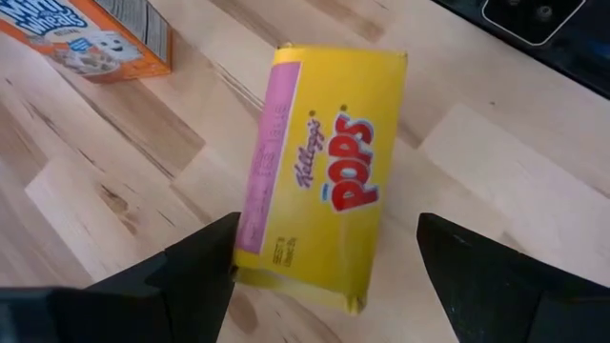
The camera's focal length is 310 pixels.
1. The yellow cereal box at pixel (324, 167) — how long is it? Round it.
7cm
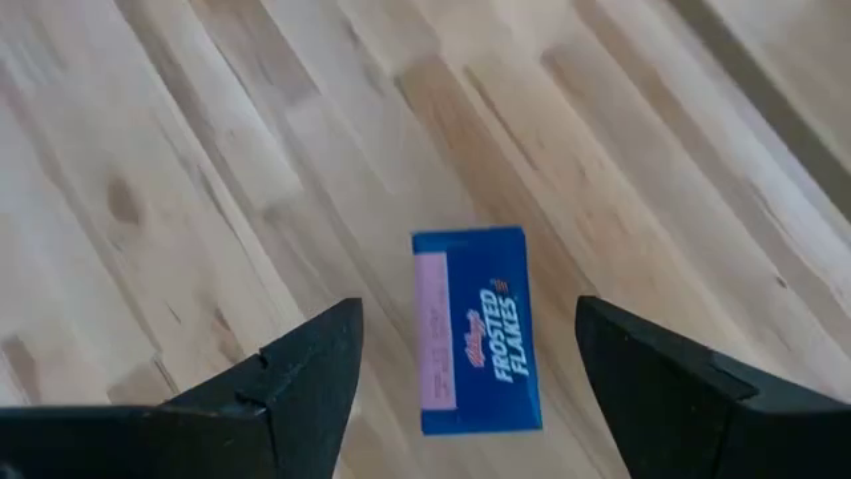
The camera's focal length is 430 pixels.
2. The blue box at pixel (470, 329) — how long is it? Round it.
7cm
